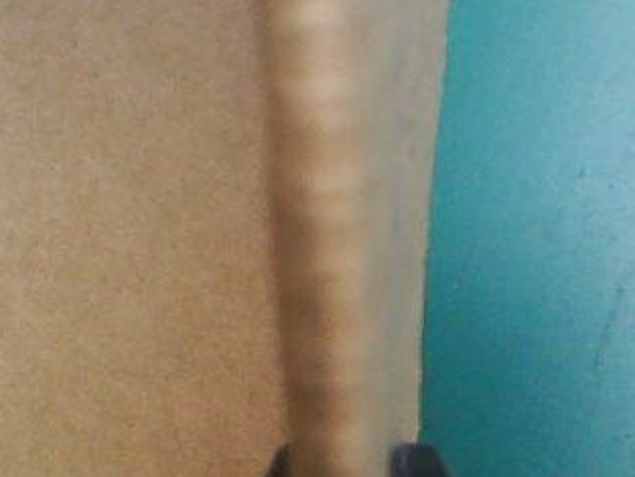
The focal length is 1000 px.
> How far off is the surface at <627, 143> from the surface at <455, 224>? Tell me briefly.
distance from the surface at <455, 224> to the surface at <627, 143> is roughly 60 millimetres
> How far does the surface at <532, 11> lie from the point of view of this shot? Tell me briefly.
The surface at <532, 11> appears at a camera distance of 342 millimetres.
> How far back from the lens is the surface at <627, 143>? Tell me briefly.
The surface at <627, 143> sits 316 millimetres from the camera.
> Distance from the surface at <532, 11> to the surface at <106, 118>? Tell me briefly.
The surface at <106, 118> and the surface at <532, 11> are 213 millimetres apart.
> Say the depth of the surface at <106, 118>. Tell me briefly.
Seen from the camera, the surface at <106, 118> lies at a depth of 167 millimetres.
